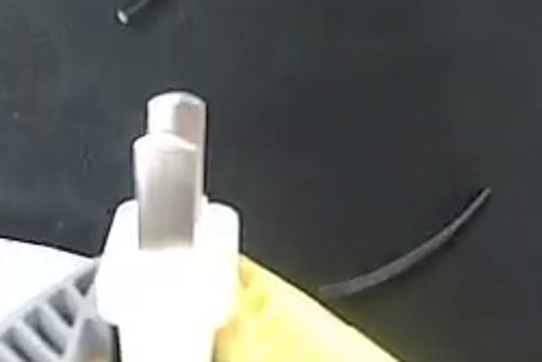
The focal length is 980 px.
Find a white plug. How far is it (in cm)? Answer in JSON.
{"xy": [168, 265], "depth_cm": 11.7}
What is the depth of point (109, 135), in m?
0.299
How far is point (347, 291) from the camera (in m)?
0.312
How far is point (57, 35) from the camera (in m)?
0.296
